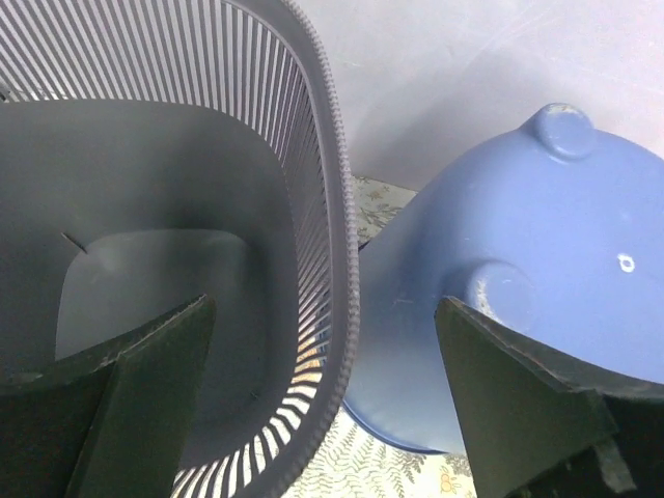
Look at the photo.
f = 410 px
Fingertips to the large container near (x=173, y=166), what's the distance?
~9.3in

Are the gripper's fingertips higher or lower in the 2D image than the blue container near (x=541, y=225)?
lower

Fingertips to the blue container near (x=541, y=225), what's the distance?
~4.8in

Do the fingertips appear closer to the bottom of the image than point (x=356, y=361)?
no

